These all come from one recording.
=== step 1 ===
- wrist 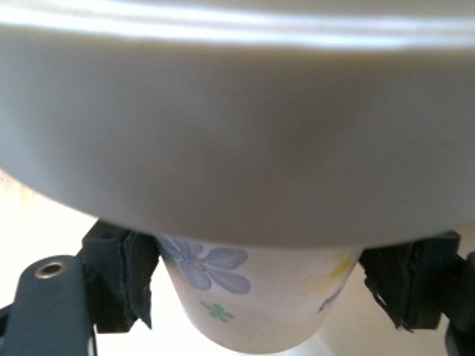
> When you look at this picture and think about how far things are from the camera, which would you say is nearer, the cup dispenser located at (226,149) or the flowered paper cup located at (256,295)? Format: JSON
{"answer": "cup dispenser"}
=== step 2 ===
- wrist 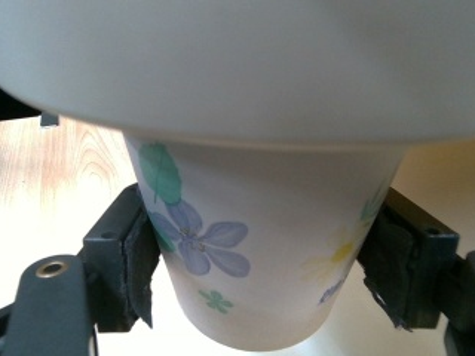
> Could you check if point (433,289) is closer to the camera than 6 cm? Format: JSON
{"answer": false}
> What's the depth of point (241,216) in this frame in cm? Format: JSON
{"answer_cm": 5.8}
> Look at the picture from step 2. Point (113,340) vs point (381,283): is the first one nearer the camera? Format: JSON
{"answer": false}
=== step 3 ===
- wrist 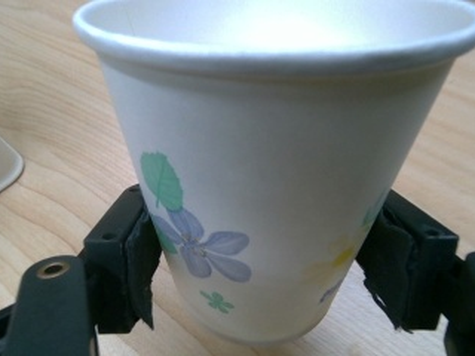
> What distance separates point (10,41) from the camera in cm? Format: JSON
{"answer_cm": 26.7}
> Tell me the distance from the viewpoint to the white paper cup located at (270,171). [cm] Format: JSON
{"answer_cm": 4.7}
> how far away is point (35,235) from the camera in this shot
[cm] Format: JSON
{"answer_cm": 16.0}
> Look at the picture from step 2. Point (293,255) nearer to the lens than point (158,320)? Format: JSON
{"answer": true}
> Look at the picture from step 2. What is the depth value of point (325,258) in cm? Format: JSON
{"answer_cm": 6.9}
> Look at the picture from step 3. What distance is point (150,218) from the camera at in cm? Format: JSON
{"answer_cm": 8.0}
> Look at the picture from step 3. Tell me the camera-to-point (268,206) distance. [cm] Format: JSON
{"answer_cm": 5.2}
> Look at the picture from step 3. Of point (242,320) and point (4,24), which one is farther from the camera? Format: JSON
{"answer": "point (4,24)"}
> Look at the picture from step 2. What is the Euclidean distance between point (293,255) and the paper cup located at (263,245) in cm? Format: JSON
{"answer_cm": 0.7}
